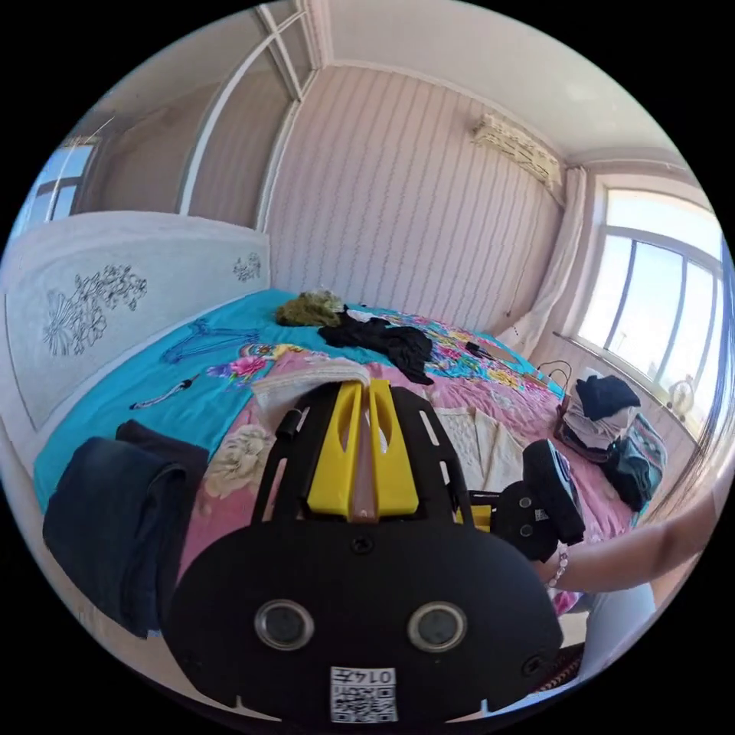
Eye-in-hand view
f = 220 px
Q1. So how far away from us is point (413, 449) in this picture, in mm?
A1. 79 millimeters

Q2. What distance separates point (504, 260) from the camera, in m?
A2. 2.000 meters

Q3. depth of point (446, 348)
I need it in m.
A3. 1.494 meters

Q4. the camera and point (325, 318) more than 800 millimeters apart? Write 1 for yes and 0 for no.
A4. 1

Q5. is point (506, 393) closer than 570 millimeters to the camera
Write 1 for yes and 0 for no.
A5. 0

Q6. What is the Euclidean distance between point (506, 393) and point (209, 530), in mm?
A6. 1308 millimeters

